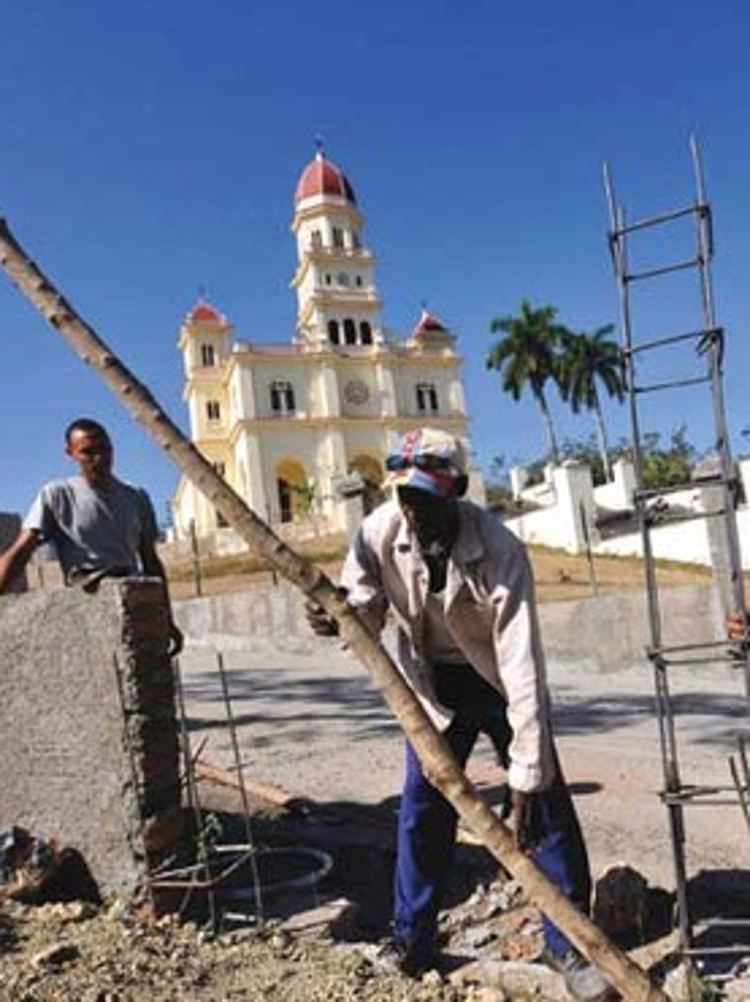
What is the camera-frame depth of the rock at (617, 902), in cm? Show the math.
Edge pixels: (620, 863), (620, 939)
True size across the line of sight ≈ 25.5 cm
Size in pixels = 939 − 863 = 76 px
Focal length ≈ 920 px
Depth = focal length × true size ÷ size in pixels = 920 × 25.5 ÷ 76 = 308.7 cm
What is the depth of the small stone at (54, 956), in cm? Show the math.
Edge pixels: (29, 962), (79, 950)
True size across the line of sight ≈ 15.8 cm
Size in pixels = √((79 − 29)² + (962 − 950)²) = 51 px
Depth = focal length × true size ÷ size in pixels = 920 × 15.8 ÷ 51 = 285.0 cm
